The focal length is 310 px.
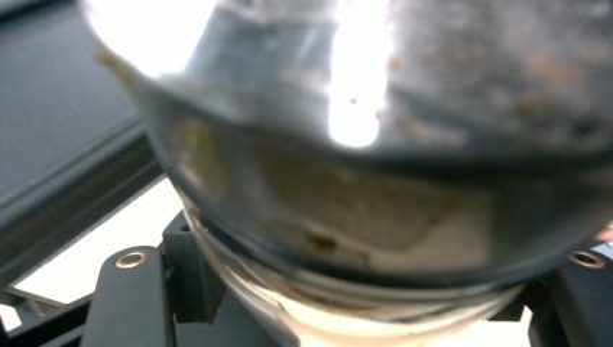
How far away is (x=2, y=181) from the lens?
0.693 feet

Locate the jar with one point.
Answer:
(362, 145)
